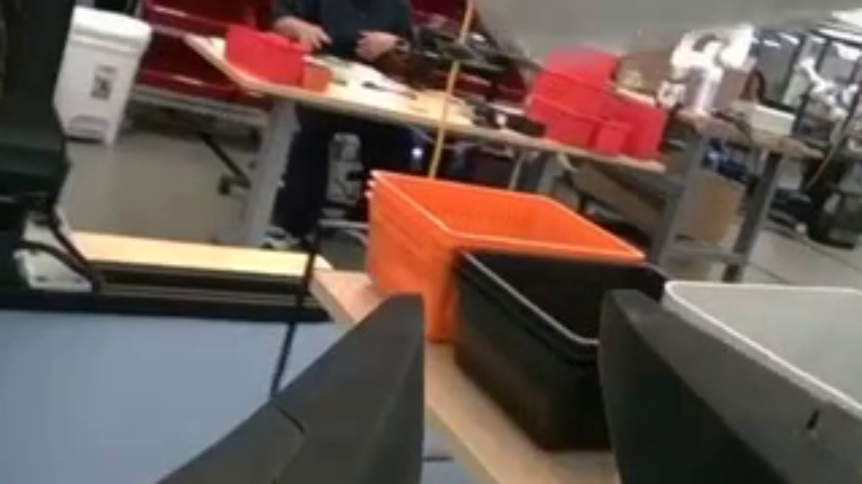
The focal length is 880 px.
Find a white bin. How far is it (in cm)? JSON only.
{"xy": [106, 36], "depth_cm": 366.3}
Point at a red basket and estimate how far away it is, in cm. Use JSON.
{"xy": [263, 52], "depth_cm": 251.5}
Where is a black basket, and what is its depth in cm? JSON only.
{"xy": [520, 374], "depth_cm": 41.6}
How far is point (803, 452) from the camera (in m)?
0.06
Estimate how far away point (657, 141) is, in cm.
308.9
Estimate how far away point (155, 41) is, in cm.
390.4
